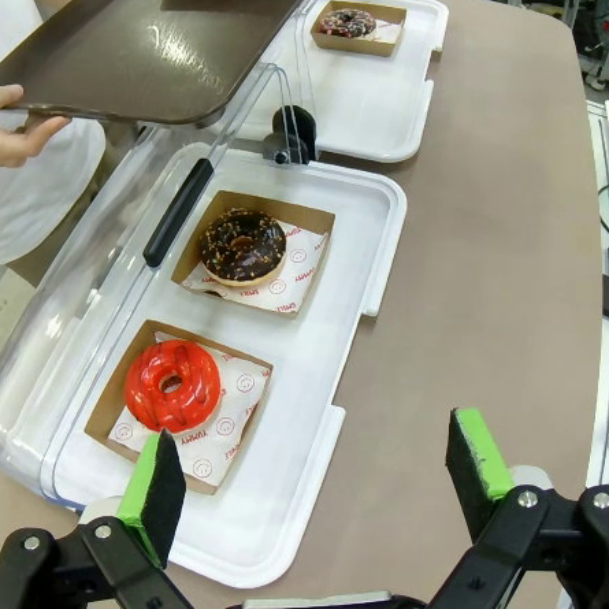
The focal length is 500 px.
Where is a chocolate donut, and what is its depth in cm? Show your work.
Position in the image: (244, 242)
Edges: (199, 247), (285, 247)
Size in the image = 285 - 199 = 86 px
Real size ≈ 9.2 cm
Depth = focal length × real size / size in the image = 500 × 9.2 / 86 = 53.5 cm
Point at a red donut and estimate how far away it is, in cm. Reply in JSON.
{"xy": [179, 409], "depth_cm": 43.0}
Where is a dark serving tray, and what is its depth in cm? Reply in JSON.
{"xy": [134, 51], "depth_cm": 41.6}
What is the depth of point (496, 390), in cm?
44.3
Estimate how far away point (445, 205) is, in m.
0.56
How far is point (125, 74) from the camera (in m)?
0.40
